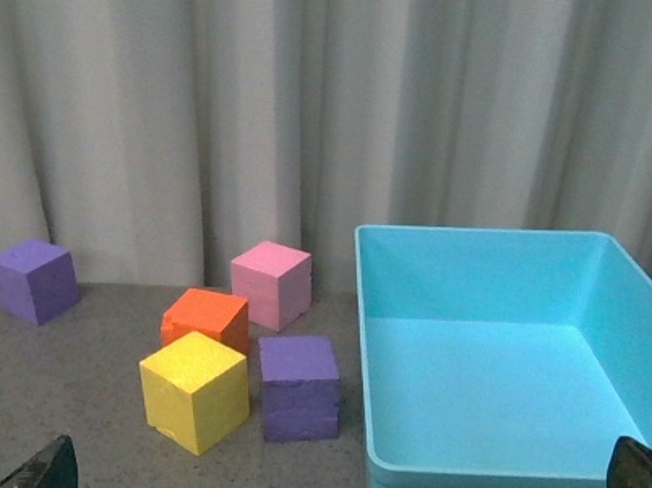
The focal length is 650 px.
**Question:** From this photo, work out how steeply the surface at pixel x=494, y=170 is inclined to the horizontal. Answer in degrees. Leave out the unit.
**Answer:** 90

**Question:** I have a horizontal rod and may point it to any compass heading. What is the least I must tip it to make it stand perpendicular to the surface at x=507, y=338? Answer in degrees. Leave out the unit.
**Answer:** 89

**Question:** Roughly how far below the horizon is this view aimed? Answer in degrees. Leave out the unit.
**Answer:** 24

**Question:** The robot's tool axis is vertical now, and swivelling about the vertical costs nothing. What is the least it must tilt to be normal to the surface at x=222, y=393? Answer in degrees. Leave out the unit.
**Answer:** 89

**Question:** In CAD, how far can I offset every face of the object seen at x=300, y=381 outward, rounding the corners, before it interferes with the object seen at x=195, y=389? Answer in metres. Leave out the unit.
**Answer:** 0.011

